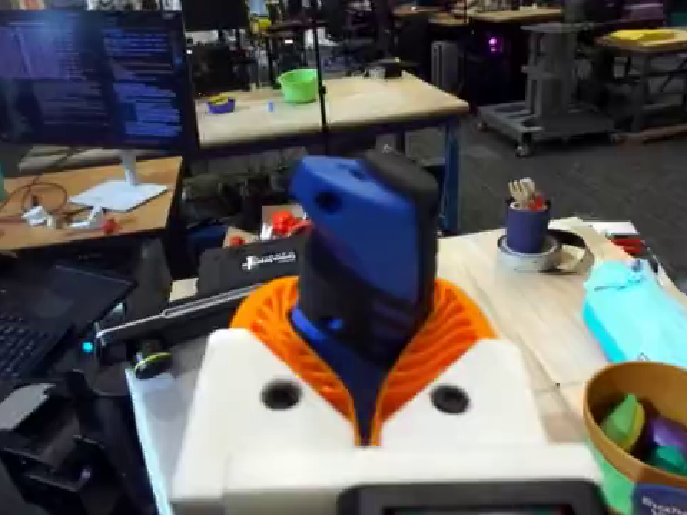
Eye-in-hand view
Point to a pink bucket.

not in this picture

